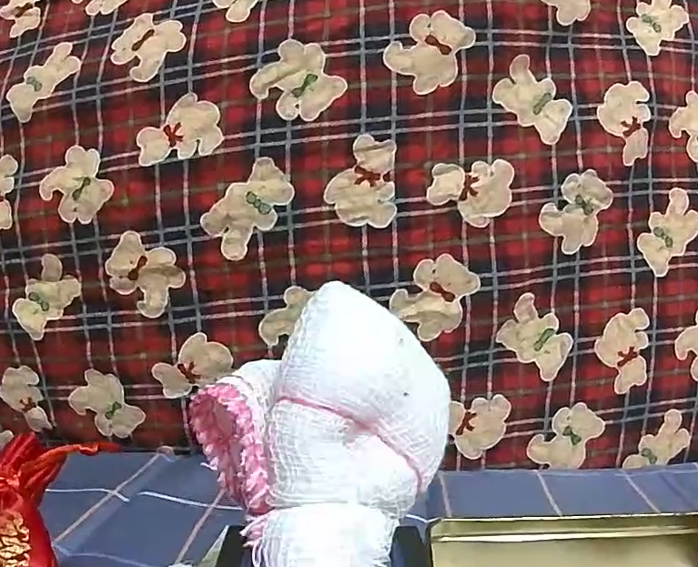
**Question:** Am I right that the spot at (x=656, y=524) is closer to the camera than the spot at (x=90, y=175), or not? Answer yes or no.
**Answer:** Yes

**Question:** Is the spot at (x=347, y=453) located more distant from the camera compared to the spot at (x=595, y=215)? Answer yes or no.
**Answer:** No

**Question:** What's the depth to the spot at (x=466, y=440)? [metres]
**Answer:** 0.483

